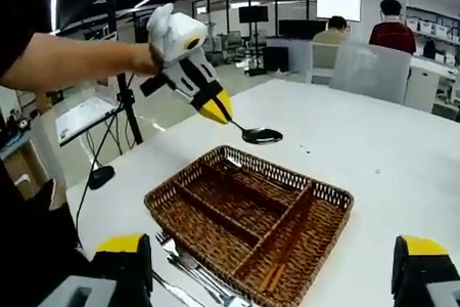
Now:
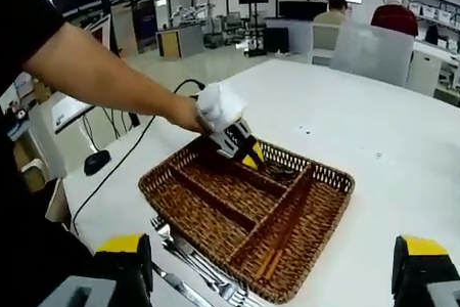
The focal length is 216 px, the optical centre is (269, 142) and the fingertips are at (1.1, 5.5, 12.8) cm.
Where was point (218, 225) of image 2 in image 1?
[222, 241]
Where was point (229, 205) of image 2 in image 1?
[233, 221]
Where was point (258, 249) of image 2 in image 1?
[260, 263]
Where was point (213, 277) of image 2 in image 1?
[217, 290]
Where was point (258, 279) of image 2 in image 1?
[261, 292]
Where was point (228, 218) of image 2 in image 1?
[232, 234]
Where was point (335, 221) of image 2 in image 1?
[335, 236]
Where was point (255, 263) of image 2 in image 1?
[258, 276]
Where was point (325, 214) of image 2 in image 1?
[325, 230]
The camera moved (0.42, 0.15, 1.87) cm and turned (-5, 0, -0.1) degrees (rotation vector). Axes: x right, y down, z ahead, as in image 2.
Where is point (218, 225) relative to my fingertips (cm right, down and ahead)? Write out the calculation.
Same point in image 1: (222, 241)
Lens distortion: too large to triangulate
Estimated depth ≈ 35.3 cm
Right of the camera ≈ -9.0 cm
Down from the camera ≈ 14.6 cm
Offset = (right, down, depth) − fingertips = (-9.0, 14.6, 35.3) − (1.1, 5.5, 12.8) = (-10.1, 9.1, 22.5) cm
If I closed now, would that point be between the fingertips? no
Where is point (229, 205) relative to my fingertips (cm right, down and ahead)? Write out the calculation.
Same point in image 1: (233, 221)
Lens distortion: small
Corrected for the turn = (233, 221) rotated by (5, 0, 0.1) degrees = (234, 200)
Shift in x = 234 − 229 = 5 px, too small to triangulate
Estimated depth ≈ 34.2 cm
Right of the camera ≈ -6.6 cm
Down from the camera ≈ 10.3 cm
Offset = (right, down, depth) − fingertips = (-6.6, 10.3, 34.2) − (1.1, 5.5, 12.8) = (-7.7, 4.8, 21.4) cm
If I closed now, would that point be between the fingertips? no
